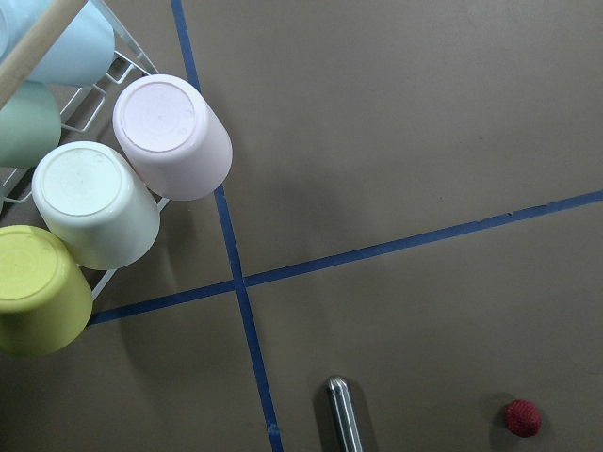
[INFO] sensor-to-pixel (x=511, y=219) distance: 41.5 centimeters.
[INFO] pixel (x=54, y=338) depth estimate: 29.3 centimeters.
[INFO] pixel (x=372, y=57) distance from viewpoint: 42.8 centimeters.
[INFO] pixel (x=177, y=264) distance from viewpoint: 40.8 centimeters.
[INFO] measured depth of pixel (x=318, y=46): 42.8 centimeters.
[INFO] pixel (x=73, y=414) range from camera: 39.5 centimeters.
